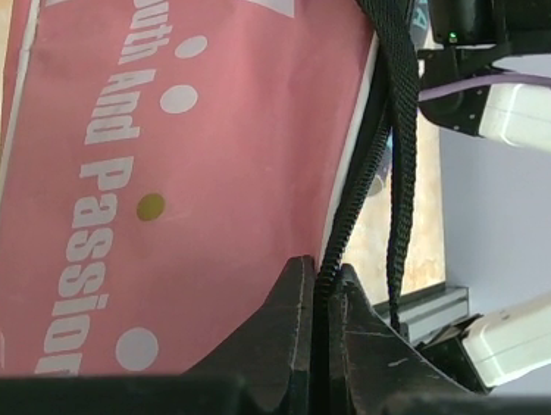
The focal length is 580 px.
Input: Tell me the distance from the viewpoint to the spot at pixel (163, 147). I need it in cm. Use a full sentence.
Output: The camera is separated from the spot at pixel (163, 147) by 19.0 cm.
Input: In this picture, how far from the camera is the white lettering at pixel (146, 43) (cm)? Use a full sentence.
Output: The camera's distance to the white lettering at pixel (146, 43) comes out to 20.8 cm.
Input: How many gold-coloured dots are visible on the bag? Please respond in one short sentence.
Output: There is one gold-coloured dot.
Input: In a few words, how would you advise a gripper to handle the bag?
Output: Grip the black strap firmly.
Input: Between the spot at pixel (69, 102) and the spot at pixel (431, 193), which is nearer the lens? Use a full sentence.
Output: The spot at pixel (431, 193) and the spot at pixel (69, 102) differ in depth, and the closer of them is the spot at pixel (69, 102).
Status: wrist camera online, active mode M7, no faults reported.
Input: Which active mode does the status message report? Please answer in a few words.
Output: Mode M7
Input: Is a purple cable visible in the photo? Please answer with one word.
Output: Yes
